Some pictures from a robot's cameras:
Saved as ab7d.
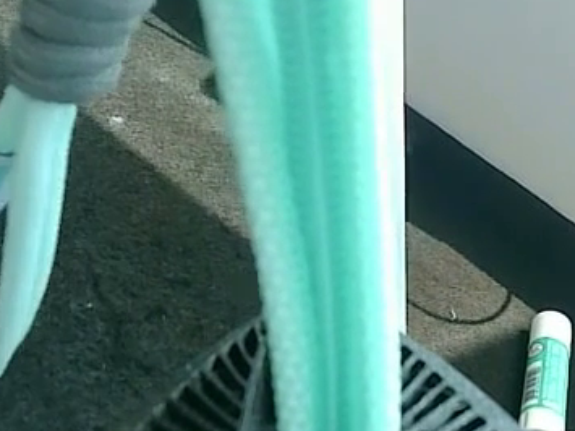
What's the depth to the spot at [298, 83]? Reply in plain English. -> Around 9.0 cm.
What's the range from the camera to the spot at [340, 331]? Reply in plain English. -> Approximately 9.6 cm.
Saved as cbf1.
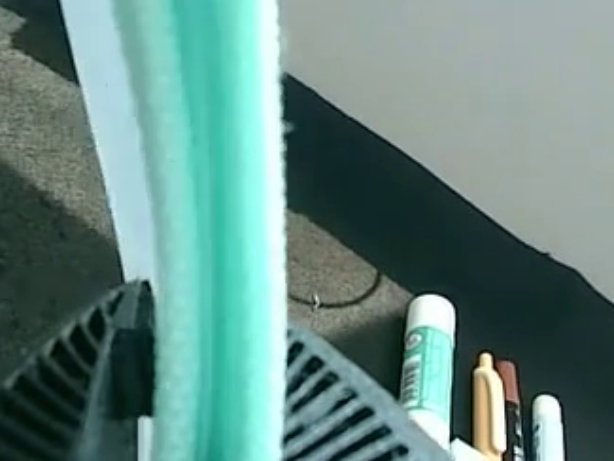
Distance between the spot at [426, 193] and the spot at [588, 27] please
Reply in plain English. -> About 11.7 cm.
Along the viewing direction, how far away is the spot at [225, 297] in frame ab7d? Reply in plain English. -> I'd say 30.9 cm.
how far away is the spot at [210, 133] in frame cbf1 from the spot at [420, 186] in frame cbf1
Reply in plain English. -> About 39.4 cm apart.
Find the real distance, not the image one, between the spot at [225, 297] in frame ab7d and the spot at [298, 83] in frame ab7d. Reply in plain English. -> I'd say 22.6 cm.
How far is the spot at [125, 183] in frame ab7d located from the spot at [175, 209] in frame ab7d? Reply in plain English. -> Roughly 2.5 cm in a straight line.
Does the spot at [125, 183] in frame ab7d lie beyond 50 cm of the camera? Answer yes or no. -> no
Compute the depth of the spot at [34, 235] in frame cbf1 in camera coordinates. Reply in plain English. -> I'd say 31.2 cm.
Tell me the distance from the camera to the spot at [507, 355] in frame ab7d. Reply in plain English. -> That's 34.7 cm.
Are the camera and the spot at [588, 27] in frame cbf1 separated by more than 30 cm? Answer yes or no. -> yes
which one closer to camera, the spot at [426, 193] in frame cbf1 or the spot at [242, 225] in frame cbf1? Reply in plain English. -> The spot at [242, 225] in frame cbf1, I think.
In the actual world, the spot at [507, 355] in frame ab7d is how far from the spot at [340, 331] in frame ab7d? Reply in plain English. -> That's roughly 27.5 cm.
